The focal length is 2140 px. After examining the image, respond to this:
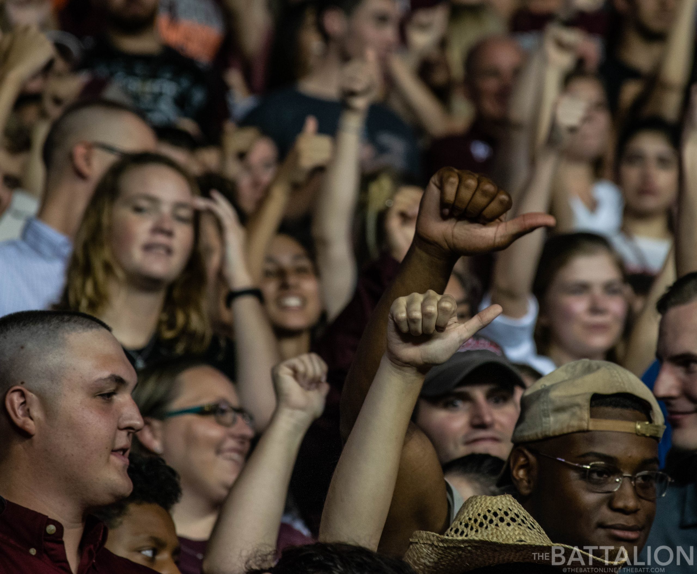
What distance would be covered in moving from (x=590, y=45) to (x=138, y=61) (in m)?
3.87

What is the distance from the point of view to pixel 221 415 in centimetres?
736

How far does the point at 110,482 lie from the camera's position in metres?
5.01

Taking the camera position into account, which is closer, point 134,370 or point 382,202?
point 134,370

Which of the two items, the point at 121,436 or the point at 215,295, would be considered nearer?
the point at 121,436

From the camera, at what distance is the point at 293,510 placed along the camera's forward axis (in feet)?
25.2

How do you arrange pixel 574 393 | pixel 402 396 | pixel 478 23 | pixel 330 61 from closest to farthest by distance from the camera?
pixel 402 396 → pixel 574 393 → pixel 330 61 → pixel 478 23

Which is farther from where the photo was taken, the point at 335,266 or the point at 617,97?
the point at 617,97

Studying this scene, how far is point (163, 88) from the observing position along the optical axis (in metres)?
11.6

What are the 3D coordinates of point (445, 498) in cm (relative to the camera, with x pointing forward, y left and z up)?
(521, -24, -52)

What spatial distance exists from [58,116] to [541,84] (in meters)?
2.59

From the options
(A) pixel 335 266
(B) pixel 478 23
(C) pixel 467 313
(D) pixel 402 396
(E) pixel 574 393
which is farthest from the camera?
(B) pixel 478 23

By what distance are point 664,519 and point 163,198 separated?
3.14 m

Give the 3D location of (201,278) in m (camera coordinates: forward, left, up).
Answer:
(8.86, 0.61, 0.04)

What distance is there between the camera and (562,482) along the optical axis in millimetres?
5484

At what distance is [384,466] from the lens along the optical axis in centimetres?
474

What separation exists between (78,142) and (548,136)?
2068 mm

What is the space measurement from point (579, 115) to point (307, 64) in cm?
384

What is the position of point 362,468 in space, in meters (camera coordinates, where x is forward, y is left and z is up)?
(4.74, -0.03, -0.40)

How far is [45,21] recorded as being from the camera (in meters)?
12.0

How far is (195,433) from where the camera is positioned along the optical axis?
23.8 feet

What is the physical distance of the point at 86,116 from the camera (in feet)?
30.4

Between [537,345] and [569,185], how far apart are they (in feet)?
9.05
